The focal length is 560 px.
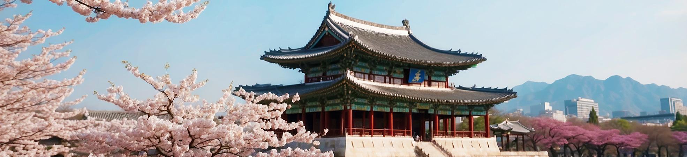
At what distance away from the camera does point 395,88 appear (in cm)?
3469

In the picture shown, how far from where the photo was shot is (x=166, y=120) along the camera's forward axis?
1290 centimetres

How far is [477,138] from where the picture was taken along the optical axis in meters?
37.4

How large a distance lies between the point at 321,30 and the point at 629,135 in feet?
163

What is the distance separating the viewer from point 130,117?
65.5m

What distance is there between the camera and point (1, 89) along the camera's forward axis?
14562 millimetres

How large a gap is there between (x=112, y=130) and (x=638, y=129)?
7794 cm

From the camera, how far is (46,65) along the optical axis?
15406mm

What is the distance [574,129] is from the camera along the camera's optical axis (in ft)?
212

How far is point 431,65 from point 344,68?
6.51m

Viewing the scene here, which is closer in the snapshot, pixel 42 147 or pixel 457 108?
pixel 42 147

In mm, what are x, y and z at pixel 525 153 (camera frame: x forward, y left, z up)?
(40281, -13046, -5353)

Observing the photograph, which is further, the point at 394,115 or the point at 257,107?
the point at 394,115

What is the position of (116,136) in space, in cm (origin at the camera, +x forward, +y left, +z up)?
(1375, 556, -142)

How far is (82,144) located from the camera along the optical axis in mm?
14742

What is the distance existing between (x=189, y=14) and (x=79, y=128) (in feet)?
29.6

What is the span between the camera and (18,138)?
14656mm

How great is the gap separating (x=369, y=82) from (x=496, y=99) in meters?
8.81

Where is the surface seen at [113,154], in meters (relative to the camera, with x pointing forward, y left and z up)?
(15.88, 6.49, -2.14)

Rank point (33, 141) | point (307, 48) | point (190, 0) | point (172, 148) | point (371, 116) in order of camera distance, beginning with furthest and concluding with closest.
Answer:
1. point (307, 48)
2. point (371, 116)
3. point (33, 141)
4. point (172, 148)
5. point (190, 0)

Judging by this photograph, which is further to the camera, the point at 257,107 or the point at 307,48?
the point at 307,48

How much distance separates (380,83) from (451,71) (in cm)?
656

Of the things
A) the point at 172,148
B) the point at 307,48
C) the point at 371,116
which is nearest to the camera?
the point at 172,148
